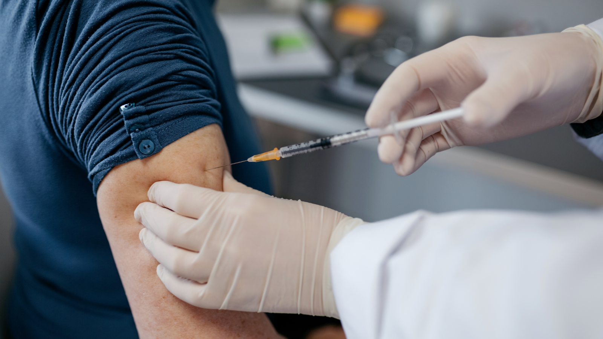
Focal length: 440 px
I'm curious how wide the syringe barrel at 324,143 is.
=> About 0.7 centimeters
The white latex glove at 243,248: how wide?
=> About 8.1 centimeters
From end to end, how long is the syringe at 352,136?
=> About 18.6 centimeters
